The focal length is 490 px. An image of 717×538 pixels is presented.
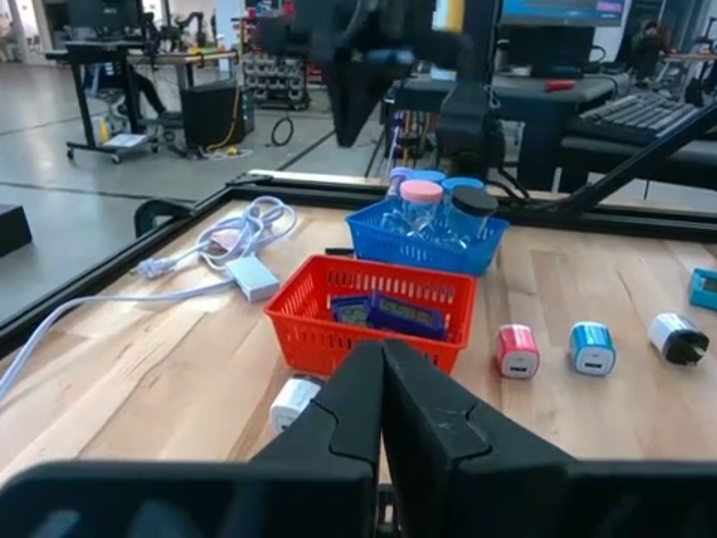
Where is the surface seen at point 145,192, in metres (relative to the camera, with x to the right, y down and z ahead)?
(-1.587, -0.572, 3.532)

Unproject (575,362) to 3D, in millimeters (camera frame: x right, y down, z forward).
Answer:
(177, 76, 400)

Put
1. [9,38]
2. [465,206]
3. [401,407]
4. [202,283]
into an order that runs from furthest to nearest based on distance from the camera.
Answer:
[9,38], [202,283], [465,206], [401,407]

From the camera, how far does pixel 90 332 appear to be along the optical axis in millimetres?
430

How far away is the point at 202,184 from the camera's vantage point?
12.171ft

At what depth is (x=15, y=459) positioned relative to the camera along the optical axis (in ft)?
0.98

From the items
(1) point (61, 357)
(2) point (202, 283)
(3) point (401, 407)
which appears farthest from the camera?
(2) point (202, 283)

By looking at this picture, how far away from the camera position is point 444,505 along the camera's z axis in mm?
64

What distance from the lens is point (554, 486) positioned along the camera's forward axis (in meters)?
0.04

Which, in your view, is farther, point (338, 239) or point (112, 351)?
point (338, 239)

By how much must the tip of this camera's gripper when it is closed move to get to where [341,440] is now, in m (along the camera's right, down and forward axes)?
(-0.007, 0.002, -0.048)

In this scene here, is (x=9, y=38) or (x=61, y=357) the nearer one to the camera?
(x=61, y=357)

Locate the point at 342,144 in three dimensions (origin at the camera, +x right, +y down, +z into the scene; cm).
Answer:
(-1.5, -11.4, 44.4)

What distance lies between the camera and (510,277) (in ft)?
1.81

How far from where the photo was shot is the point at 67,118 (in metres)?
5.13

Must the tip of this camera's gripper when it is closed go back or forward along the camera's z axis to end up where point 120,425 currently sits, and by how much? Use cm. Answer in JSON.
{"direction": "forward", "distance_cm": 22.2}

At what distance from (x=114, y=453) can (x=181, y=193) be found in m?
3.48

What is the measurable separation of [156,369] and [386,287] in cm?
21.0

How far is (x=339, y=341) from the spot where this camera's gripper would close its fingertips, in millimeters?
251

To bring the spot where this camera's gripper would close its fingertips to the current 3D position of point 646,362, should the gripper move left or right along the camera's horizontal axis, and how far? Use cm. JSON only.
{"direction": "right", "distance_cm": 23.7}

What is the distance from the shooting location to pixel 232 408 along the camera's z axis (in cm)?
35.1

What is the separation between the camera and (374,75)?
0.40 m

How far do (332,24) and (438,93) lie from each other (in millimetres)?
728

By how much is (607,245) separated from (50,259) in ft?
9.12

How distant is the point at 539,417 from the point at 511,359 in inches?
1.92

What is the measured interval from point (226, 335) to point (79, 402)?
12.8 centimetres

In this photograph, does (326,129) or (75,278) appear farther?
(326,129)
